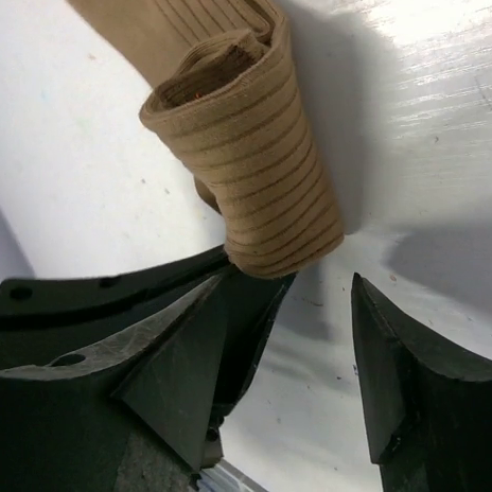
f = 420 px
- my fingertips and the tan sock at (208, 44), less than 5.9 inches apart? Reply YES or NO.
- YES.
